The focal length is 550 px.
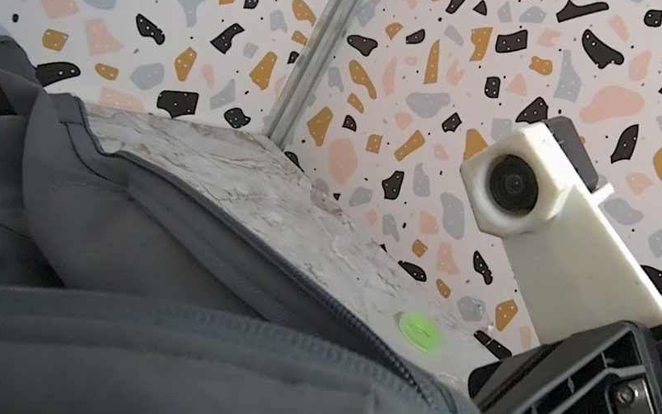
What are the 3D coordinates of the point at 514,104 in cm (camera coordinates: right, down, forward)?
(24.0, -12.3, 68.0)

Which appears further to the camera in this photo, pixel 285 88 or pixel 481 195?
pixel 285 88

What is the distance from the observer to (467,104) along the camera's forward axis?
0.715 meters

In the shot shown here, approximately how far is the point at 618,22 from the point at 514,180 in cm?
54.3

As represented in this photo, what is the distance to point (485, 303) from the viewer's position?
69.7 centimetres

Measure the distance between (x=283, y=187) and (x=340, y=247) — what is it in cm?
10.7

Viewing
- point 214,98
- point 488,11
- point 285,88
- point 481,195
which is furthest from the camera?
point 285,88

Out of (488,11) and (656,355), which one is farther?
(488,11)

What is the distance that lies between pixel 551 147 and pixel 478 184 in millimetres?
29

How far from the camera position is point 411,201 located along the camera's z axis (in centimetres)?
75.7

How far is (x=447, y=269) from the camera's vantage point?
0.727 meters

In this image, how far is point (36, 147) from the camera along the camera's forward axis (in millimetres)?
332

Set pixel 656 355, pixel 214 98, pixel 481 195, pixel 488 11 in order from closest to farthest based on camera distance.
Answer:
pixel 656 355, pixel 481 195, pixel 488 11, pixel 214 98

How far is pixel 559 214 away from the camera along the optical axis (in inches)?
7.38

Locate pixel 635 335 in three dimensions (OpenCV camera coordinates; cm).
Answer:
(9.2, 3.7, 15.1)

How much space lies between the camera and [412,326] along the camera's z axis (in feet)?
1.851

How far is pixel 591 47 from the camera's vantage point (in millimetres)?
628

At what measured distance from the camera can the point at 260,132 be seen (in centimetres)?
80.8

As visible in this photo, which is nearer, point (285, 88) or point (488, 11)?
point (488, 11)

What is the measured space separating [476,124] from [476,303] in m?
0.221

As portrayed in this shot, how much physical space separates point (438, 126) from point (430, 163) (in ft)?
0.158

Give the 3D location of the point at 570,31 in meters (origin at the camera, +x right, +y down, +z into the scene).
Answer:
(0.300, -0.204, 0.642)

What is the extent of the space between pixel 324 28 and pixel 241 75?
0.447 ft
